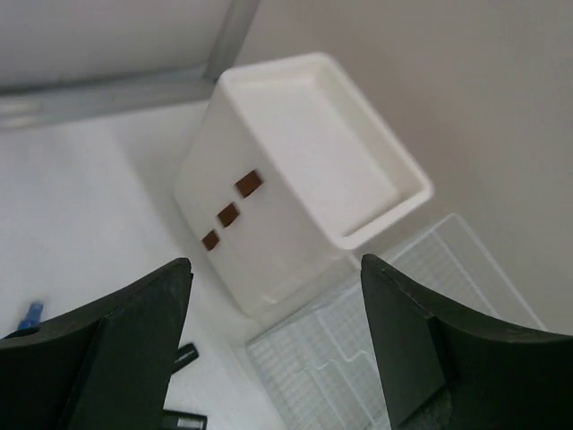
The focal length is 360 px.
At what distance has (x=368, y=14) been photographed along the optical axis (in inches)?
22.71

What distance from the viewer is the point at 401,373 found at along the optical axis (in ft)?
0.322

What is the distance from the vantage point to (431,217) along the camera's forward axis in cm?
61.7

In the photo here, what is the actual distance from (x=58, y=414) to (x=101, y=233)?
511 mm

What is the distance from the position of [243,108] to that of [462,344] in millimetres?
399

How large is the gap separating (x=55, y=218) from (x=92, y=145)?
14.7 centimetres

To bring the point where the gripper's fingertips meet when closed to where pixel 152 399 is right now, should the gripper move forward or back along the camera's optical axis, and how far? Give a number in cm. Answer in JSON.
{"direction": "back", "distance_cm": 4.4}

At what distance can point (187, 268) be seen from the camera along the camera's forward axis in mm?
145

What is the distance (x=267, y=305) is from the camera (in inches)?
20.25

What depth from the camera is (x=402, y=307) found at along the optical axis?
9.5 cm

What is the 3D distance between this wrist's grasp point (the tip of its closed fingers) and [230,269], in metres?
0.405

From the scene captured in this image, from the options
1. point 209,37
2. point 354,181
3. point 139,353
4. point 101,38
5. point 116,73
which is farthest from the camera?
point 209,37

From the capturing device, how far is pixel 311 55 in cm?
51.2

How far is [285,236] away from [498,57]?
375mm

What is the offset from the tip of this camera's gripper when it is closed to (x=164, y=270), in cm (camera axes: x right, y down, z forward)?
(-3.8, 0.0, -2.5)

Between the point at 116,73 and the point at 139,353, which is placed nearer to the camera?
the point at 139,353

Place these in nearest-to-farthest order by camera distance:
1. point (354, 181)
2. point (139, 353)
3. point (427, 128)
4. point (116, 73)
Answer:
point (139, 353), point (354, 181), point (427, 128), point (116, 73)

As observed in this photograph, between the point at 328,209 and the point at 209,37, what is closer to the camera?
the point at 328,209

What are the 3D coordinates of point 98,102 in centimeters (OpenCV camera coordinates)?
(-35.1, -21.3, 64.9)

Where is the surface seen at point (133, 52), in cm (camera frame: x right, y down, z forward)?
(-32.9, -35.1, 74.6)

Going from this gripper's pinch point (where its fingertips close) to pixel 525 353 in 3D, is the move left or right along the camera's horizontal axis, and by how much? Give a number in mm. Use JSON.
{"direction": "right", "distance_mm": 37}

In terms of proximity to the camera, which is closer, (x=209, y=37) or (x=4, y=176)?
(x=4, y=176)

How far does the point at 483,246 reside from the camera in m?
0.537

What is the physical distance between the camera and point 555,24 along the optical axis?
1.382 ft

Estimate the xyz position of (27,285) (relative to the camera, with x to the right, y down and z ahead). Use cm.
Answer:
(-33.1, 8.6, 44.4)

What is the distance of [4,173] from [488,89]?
69.5 centimetres

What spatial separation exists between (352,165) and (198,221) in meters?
0.257
